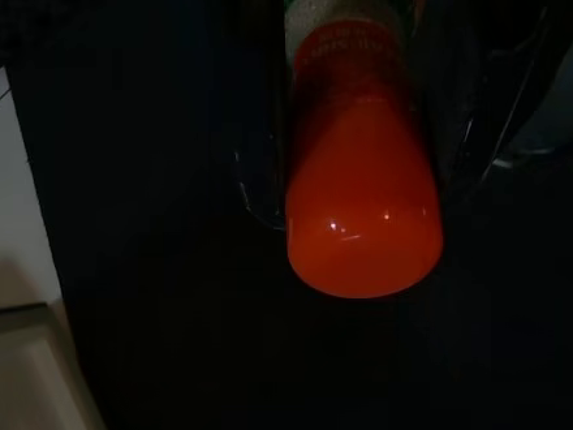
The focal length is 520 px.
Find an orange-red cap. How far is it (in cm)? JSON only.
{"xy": [361, 206], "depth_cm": 7.1}
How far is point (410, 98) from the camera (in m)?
0.085
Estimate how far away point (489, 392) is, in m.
0.624
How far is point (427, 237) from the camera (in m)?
0.074
